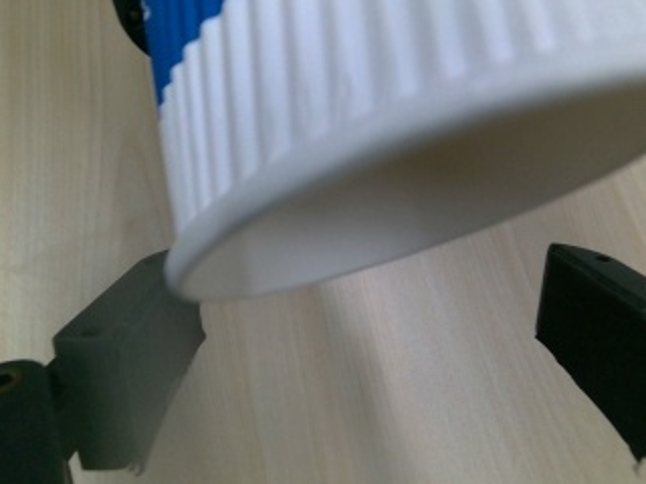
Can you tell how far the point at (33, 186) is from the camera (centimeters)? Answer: Approx. 18.4 cm
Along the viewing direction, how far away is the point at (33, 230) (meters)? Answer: Approx. 0.178 m
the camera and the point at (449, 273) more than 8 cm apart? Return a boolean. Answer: True
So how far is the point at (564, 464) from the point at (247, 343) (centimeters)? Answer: Approx. 13.0 cm
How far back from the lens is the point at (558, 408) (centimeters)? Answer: Approx. 17.2 cm
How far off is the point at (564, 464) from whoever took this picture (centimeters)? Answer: Approx. 16.6 cm
